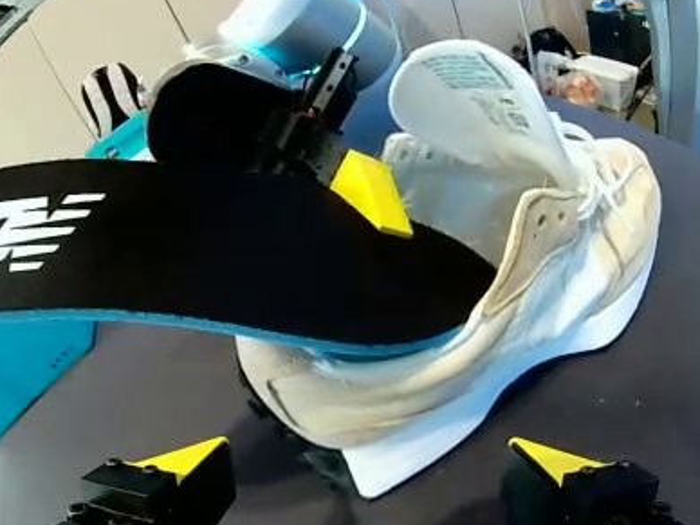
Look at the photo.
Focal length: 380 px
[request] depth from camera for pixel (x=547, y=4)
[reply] ~2.097 meters.
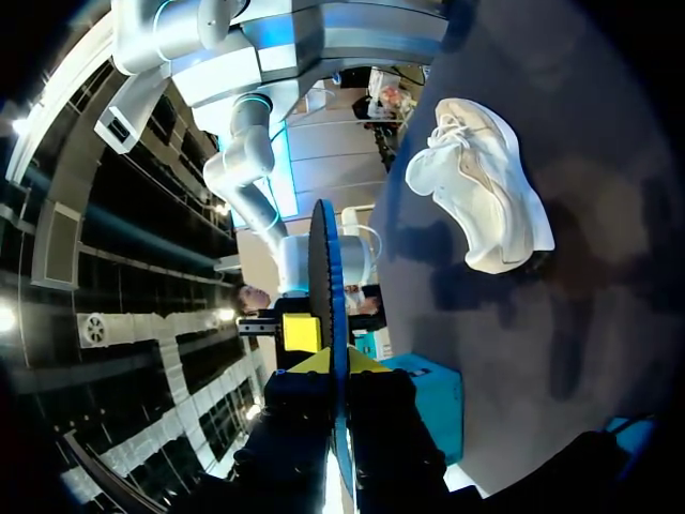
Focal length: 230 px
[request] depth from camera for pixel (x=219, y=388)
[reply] ~4.668 meters.
